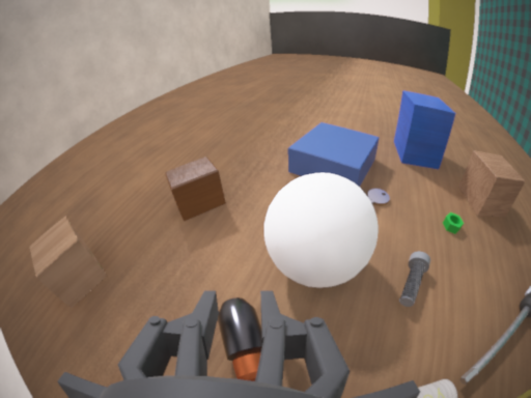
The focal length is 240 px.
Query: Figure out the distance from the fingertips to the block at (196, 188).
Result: 10.2 centimeters.
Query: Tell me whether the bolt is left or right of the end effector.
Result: Right.
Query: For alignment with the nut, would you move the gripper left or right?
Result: Right.
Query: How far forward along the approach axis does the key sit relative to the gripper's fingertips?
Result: 8.9 centimeters.
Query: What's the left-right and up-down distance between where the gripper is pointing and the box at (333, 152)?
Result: 7.8 centimeters right, 7.3 centimeters up.
